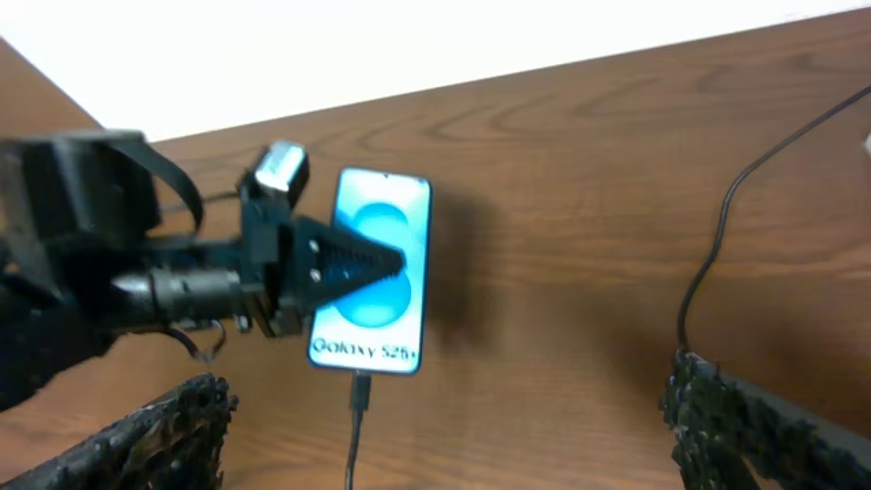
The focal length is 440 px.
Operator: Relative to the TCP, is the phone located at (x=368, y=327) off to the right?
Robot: No.
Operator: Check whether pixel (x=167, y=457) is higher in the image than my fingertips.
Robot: No.
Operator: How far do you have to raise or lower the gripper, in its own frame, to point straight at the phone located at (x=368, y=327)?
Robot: Down: 106mm.
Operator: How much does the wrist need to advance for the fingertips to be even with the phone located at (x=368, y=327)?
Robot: Around 178mm.
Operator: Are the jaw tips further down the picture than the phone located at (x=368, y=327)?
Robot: Yes.
